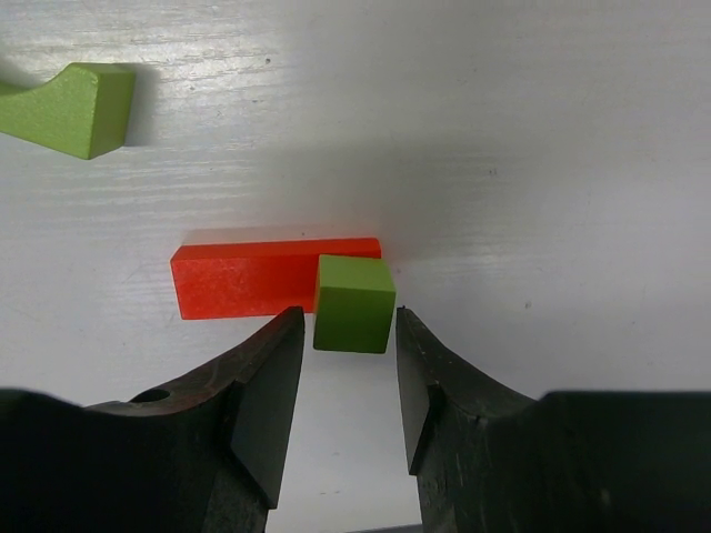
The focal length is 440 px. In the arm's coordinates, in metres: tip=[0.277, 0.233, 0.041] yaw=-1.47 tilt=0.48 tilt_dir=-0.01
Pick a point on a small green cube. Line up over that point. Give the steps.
Small green cube: pixel (353, 304)
Where the gripper would land: (348, 319)
Error right in the image ~ 0.002 m
Error up in the image ~ 0.009 m
Image right, in the arm's axes = (cos(yaw), sin(yaw)) = (cos(-1.47), sin(-1.47)) = (0.101, -0.995)
Image up, in the arm's axes = (-sin(yaw), cos(yaw)) = (0.995, 0.101)
Move = error right * image right + error up * image up = 0.002 * (0.101, -0.995) + 0.009 * (0.995, 0.101) = (0.009, -0.001) m
Target = tip + move = (0.277, 0.233) + (0.009, -0.001) = (0.286, 0.232) m
Distance to move = sqrt(0.009**2 + (-0.001)**2) = 0.009 m
Already lined up (within 0.02 m)? 0.009 < 0.02, so yes
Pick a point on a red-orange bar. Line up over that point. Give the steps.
Red-orange bar: pixel (250, 279)
Where the gripper would land: (348, 319)
Error right in the image ~ -0.035 m
Error up in the image ~ 0.009 m
Image right, in the arm's axes = (cos(yaw), sin(yaw)) = (cos(-1.47), sin(-1.47)) = (0.101, -0.995)
Image up, in the arm's axes = (-sin(yaw), cos(yaw)) = (0.995, 0.101)
Move = error right * image right + error up * image up = -0.035 * (0.101, -0.995) + 0.009 * (0.995, 0.101) = (0.005, 0.036) m
Target = tip + move = (0.277, 0.233) + (0.005, 0.036) = (0.282, 0.269) m
Distance to move = sqrt(0.005**2 + 0.036**2) = 0.036 m
Already lined up (within 0.02 m)? 0.036 >= 0.02, so no
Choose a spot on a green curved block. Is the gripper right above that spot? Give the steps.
Green curved block: pixel (68, 109)
Where the gripper would land: (348, 319)
Error right in the image ~ -0.078 m
Error up in the image ~ 0.068 m
Image right, in the arm's axes = (cos(yaw), sin(yaw)) = (cos(-1.47), sin(-1.47)) = (0.101, -0.995)
Image up, in the arm's axes = (-sin(yaw), cos(yaw)) = (0.995, 0.101)
Move = error right * image right + error up * image up = -0.078 * (0.101, -0.995) + 0.068 * (0.995, 0.101) = (0.060, 0.084) m
Target = tip + move = (0.277, 0.233) + (0.060, 0.084) = (0.337, 0.317) m
Distance to move = sqrt(0.060**2 + 0.084**2) = 0.103 m
Lined up (within 0.02 m)? 0.103 >= 0.02, so no
